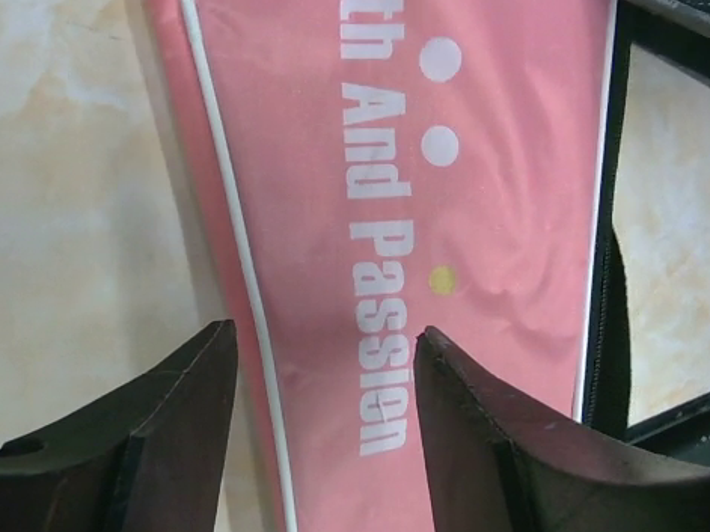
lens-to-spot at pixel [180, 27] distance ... 5.8 in
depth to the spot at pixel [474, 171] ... 7.0 in
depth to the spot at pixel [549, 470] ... 2.5 in
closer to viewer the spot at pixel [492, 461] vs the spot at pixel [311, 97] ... The spot at pixel [492, 461]
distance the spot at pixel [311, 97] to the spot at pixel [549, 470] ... 4.6 in
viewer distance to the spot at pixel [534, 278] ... 7.4 in
